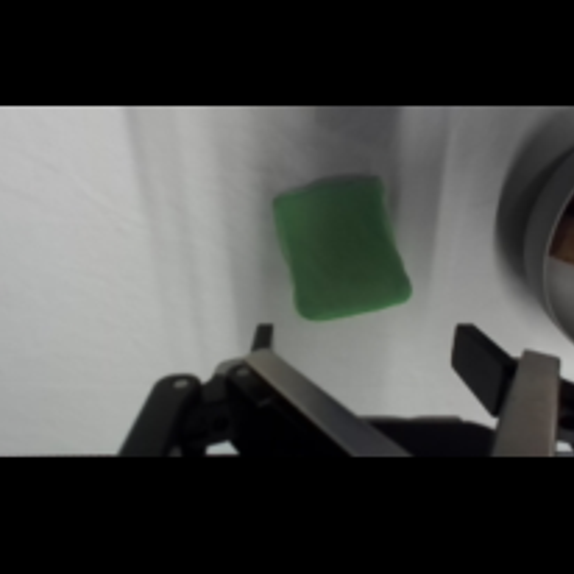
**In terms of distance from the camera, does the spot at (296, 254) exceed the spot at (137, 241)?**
no

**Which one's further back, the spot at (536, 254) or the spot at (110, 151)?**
the spot at (110, 151)

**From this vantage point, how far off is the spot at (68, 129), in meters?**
0.254 metres

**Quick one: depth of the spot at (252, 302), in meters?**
0.296 metres

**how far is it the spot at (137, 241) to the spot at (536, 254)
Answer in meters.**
0.297 metres

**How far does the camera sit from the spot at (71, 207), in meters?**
0.275 metres

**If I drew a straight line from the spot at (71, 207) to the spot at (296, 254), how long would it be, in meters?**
0.190 metres

